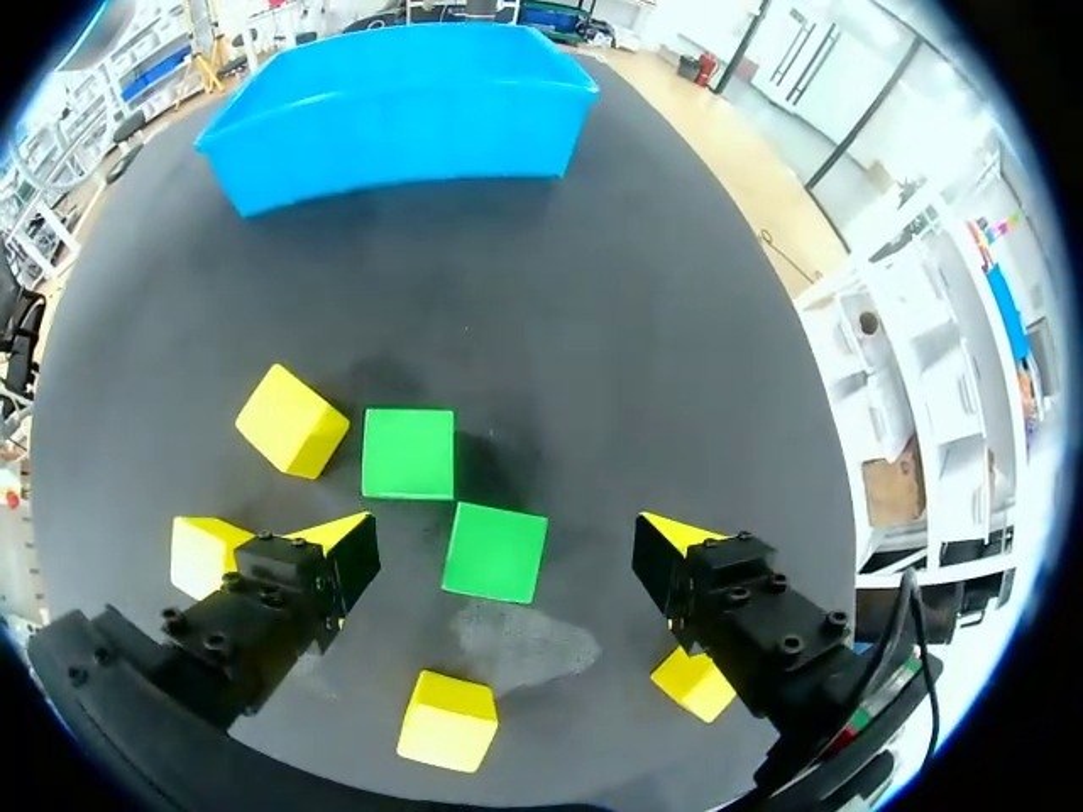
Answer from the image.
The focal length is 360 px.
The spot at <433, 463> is 2.7 centimetres above the table.
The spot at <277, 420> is 2.9 centimetres above the table.
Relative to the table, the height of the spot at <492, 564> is 2.7 centimetres.
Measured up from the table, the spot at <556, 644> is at 0.0 centimetres.
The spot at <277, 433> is 2.9 centimetres above the table.
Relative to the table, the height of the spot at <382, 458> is 2.7 centimetres.
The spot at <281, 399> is 2.9 centimetres above the table.
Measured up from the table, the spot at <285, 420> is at 2.9 centimetres.
